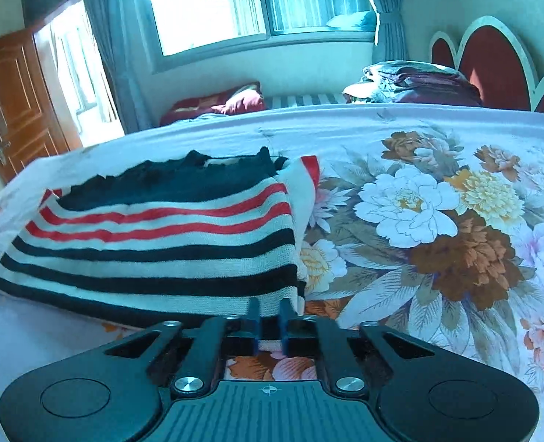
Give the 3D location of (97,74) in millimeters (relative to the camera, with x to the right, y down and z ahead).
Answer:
(-2515, -2188, 2979)

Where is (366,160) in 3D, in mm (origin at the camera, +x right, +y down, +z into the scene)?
(131, -85, 362)

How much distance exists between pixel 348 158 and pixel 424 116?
25.2cm

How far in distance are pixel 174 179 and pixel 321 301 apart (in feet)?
0.912

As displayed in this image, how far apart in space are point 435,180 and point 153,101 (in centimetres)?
209.3

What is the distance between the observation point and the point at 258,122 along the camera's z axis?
1.732 ft

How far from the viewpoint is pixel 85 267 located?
9.76 inches

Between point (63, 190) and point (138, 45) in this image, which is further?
point (138, 45)

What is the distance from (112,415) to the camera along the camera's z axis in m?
0.038

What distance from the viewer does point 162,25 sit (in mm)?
1600

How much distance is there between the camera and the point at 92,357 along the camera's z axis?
55 mm

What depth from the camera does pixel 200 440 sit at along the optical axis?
1.45 inches

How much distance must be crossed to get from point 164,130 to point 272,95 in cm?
140.5

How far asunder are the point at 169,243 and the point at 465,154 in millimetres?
433

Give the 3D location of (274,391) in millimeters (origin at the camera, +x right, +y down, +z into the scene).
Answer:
(1, 38, 53)

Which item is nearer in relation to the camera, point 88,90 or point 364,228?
point 364,228

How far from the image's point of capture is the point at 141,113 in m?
1.800

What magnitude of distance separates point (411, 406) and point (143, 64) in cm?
226.8

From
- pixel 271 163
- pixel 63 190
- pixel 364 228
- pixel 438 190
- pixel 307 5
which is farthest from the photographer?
pixel 307 5

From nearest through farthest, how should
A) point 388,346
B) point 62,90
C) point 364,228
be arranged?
1. point 388,346
2. point 364,228
3. point 62,90

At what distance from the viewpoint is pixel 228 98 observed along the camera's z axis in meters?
1.616

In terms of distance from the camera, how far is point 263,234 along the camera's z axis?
0.238 m

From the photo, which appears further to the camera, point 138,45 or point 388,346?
point 138,45
